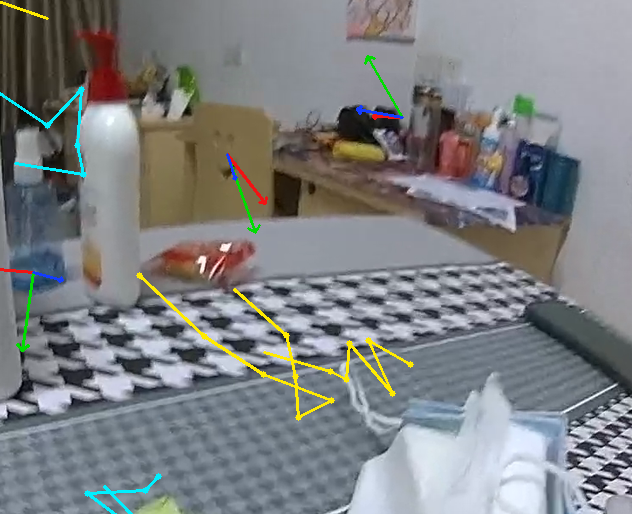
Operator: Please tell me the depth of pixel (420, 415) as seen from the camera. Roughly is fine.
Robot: 24 cm
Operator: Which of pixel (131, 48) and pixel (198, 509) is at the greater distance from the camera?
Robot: pixel (131, 48)
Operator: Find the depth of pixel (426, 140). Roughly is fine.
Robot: 134 cm
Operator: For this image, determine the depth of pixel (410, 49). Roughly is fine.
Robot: 154 cm
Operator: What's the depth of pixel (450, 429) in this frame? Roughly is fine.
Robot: 23 cm
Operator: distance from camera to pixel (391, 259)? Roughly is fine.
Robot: 56 cm
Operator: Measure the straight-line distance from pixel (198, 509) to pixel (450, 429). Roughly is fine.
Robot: 12 cm
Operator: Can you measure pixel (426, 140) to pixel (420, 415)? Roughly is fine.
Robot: 119 cm
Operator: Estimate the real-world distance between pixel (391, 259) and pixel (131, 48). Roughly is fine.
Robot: 333 cm
